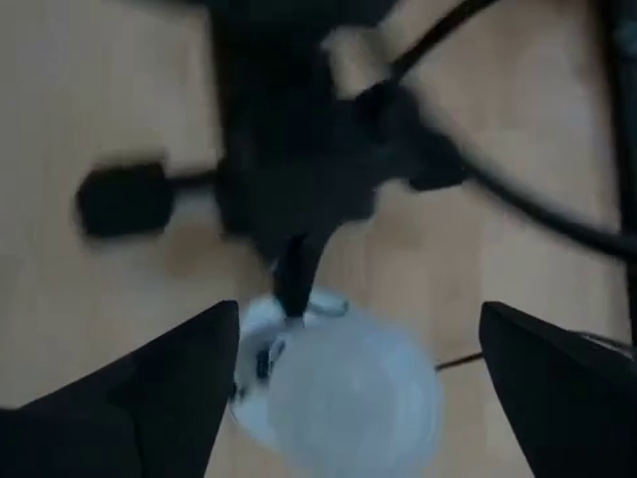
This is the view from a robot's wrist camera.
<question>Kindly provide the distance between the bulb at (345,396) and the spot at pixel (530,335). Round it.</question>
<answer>7 cm</answer>
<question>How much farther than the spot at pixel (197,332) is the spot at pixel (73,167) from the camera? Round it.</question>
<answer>19 cm</answer>
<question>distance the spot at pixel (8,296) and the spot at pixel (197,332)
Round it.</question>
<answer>23 cm</answer>
